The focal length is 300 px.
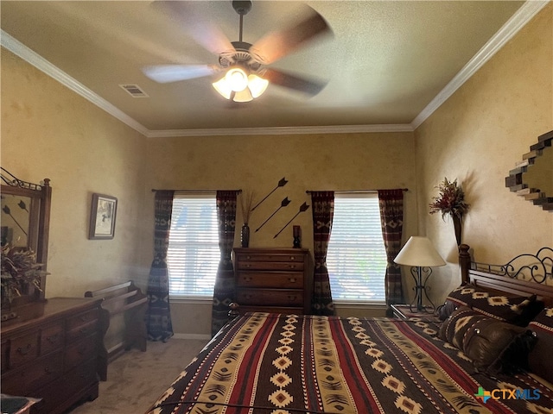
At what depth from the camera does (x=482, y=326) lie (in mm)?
1748

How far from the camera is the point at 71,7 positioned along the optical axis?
204 cm

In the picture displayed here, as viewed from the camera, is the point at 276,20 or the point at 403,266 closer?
the point at 276,20

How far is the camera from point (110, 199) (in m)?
3.67

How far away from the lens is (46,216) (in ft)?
8.82

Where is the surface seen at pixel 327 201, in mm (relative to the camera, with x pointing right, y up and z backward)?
(705, 77, -4172)

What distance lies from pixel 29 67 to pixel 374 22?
2.83 metres

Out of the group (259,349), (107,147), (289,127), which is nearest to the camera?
(259,349)

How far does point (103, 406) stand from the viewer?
8.57ft

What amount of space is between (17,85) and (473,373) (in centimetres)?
374

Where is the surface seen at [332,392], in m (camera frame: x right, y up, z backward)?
(0.25, -0.85, -1.39)

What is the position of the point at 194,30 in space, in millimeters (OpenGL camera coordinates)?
(-596, 1291, -2223)

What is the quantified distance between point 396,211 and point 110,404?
12.3ft

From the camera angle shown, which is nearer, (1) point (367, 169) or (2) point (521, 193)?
(2) point (521, 193)

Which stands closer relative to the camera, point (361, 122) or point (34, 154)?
point (34, 154)

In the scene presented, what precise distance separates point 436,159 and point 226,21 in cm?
271

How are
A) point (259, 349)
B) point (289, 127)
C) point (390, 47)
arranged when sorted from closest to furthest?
point (259, 349)
point (390, 47)
point (289, 127)

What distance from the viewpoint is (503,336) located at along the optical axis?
5.25ft

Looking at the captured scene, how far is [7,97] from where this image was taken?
2.39 meters

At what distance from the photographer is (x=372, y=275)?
4.15 m

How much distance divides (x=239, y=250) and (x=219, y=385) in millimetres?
2453

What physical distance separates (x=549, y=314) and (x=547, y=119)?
3.84 feet

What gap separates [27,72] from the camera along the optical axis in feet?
8.43
